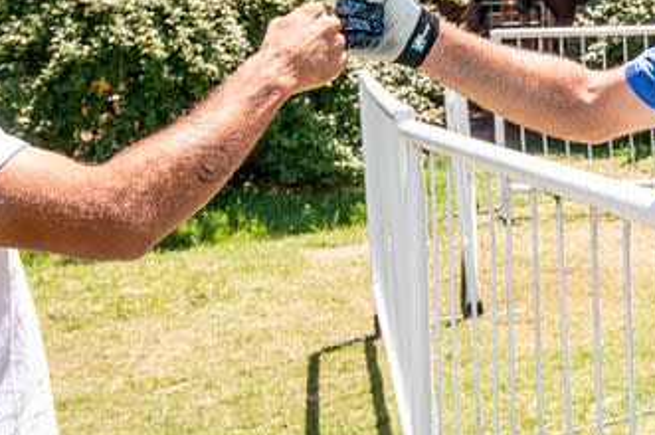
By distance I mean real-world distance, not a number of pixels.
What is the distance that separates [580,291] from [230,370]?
84.8 inches

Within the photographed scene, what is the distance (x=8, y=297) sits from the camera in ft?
7.41

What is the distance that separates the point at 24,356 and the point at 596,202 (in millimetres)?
1123

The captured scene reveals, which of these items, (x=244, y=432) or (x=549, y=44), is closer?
(x=244, y=432)

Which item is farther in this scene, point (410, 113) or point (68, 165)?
point (410, 113)

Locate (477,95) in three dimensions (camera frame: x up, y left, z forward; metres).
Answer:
(0.32, -0.40, 3.01)

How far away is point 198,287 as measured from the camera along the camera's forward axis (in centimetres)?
854

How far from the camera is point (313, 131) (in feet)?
37.1

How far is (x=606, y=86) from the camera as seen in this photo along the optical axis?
283 cm

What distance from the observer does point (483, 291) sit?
7.95 m

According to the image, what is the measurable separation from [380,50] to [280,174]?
847cm

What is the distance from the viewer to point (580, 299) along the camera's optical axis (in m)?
6.78

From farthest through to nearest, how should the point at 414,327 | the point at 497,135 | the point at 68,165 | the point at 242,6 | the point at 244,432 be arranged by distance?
the point at 242,6 → the point at 497,135 → the point at 244,432 → the point at 414,327 → the point at 68,165

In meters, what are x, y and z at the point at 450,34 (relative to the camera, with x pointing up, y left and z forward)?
(0.49, -0.33, 3.06)

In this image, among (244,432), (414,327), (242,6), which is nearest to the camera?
(414,327)

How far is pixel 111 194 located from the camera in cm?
204

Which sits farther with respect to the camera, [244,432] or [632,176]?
[632,176]

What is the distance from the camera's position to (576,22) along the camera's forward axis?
16.3m

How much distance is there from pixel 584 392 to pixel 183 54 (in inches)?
242

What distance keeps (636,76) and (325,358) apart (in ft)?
13.9

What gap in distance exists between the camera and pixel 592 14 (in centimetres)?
1494

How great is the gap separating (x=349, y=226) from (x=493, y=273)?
7.41m

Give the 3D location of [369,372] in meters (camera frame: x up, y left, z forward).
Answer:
(-0.85, -0.24, 6.39)
